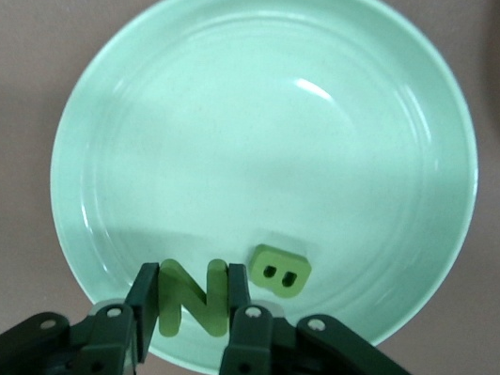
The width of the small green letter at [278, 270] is 0.031m.
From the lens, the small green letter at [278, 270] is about 0.192m away.
